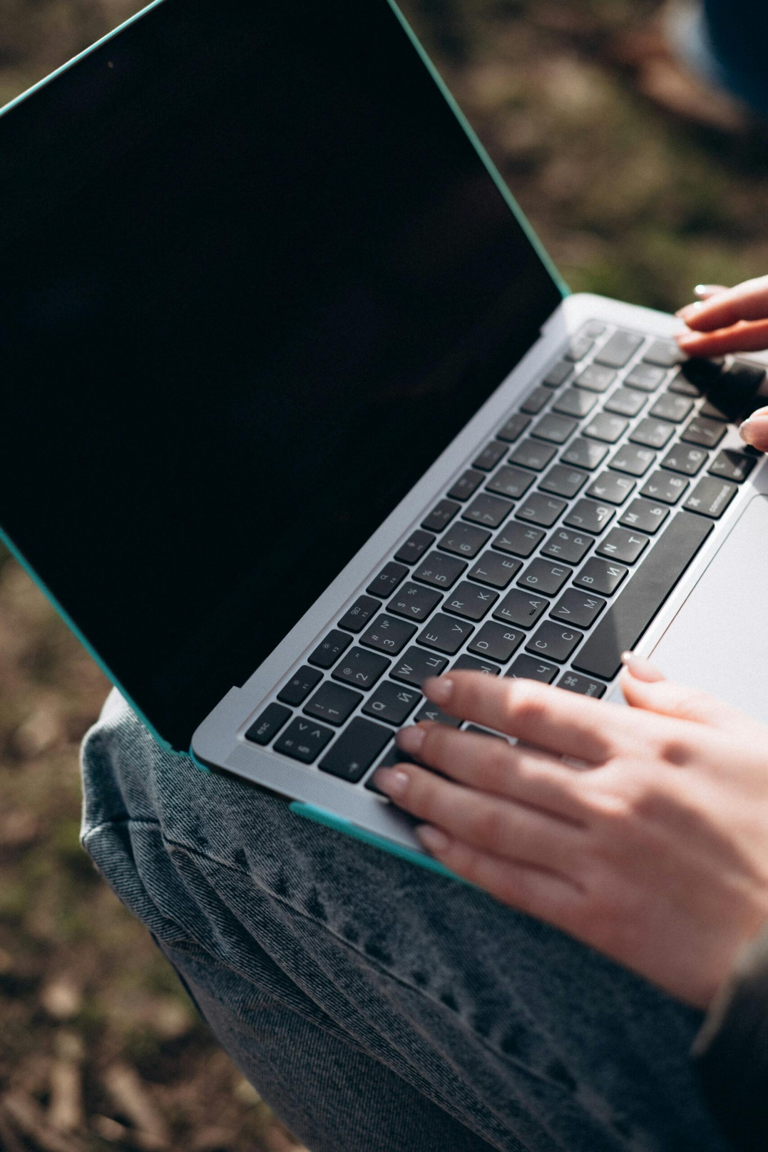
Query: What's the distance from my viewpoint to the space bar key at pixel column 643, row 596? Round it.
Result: Estimated at 57 centimetres.
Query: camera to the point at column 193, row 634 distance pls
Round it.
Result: Looks like 55 centimetres.
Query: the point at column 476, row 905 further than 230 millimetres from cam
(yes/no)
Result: Yes.
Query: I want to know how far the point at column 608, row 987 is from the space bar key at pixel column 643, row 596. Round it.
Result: About 17 centimetres, straight-line.
